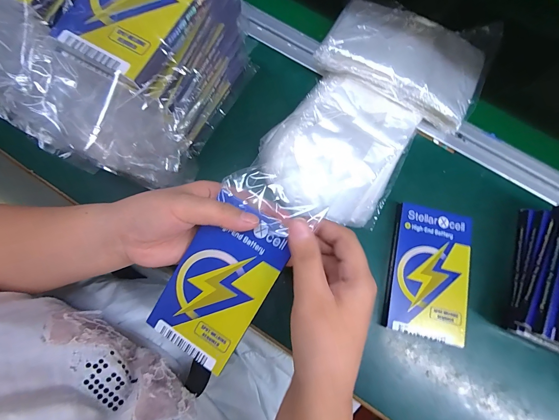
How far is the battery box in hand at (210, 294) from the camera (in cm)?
23.2
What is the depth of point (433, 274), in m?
0.291
